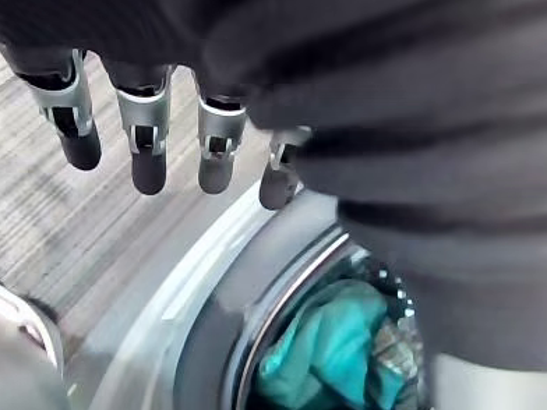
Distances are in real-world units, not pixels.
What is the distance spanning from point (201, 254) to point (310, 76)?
15.45 inches

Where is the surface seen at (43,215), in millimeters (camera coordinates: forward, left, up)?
(562, 316, -14)

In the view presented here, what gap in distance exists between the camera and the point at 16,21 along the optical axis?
0.08 metres

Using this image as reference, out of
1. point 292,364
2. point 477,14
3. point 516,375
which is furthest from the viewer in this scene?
point 292,364

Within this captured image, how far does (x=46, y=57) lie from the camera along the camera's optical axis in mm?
104

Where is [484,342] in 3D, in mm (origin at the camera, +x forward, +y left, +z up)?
(72, -35, -23)

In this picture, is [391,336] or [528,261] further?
[391,336]

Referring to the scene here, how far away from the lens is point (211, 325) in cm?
37.1

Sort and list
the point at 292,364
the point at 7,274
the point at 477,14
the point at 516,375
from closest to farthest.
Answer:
the point at 477,14
the point at 516,375
the point at 292,364
the point at 7,274

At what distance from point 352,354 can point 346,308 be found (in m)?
0.05

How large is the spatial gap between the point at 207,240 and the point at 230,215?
0.125 ft

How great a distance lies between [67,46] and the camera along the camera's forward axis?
0.09 metres

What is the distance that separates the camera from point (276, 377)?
15.18 inches

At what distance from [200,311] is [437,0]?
1.159ft

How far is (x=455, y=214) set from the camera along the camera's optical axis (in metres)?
0.06

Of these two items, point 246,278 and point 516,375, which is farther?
point 246,278

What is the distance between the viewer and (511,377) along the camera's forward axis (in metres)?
0.07

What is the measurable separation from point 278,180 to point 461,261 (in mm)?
103

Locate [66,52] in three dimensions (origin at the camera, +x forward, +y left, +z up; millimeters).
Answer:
(108, 52, 38)

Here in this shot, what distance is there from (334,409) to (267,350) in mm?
83

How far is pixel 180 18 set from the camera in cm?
6.6

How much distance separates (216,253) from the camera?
1.388ft
